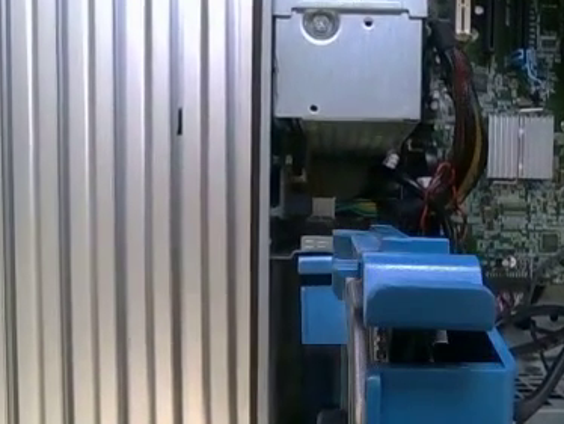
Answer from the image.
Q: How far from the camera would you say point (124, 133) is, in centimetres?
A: 43.4
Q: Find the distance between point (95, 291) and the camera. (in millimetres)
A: 432
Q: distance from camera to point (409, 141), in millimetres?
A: 391
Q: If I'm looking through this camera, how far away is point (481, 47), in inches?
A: 15.5
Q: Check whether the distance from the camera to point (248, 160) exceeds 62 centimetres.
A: no
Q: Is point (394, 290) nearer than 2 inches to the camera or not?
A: no
